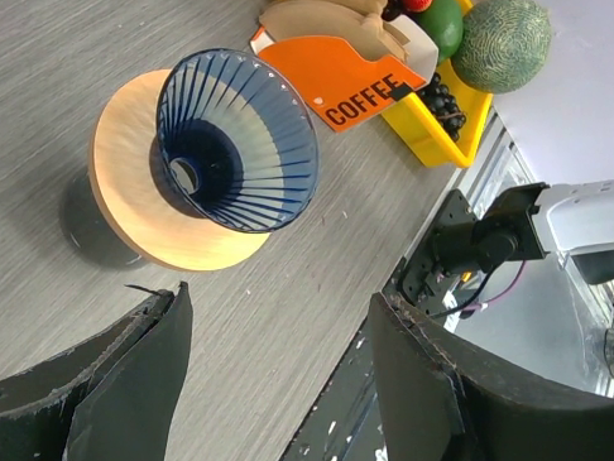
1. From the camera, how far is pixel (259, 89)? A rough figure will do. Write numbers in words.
Eleven inches
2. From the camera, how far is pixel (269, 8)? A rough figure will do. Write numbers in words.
Twenty inches
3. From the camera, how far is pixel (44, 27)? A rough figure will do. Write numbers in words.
Fifteen inches
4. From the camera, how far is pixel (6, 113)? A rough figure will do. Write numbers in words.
Fourteen inches
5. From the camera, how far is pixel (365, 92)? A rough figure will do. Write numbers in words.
Twenty inches
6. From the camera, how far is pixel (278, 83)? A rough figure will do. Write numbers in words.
Eleven inches
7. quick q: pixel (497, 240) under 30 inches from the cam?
Yep
